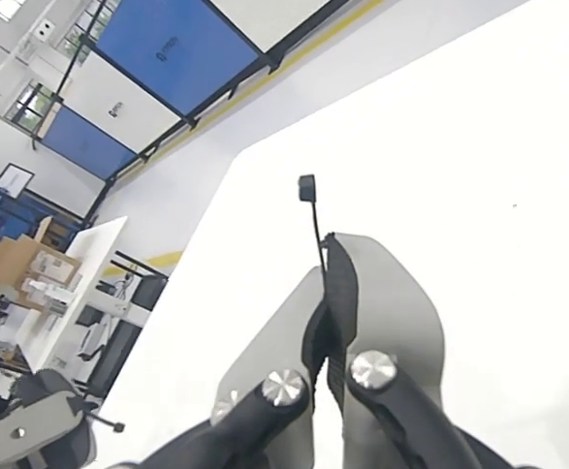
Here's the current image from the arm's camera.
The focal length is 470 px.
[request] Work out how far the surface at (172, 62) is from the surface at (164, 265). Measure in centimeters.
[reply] approx. 180.8cm
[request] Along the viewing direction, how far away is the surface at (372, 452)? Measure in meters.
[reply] approx. 0.080m
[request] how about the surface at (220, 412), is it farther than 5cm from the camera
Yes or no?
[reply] yes
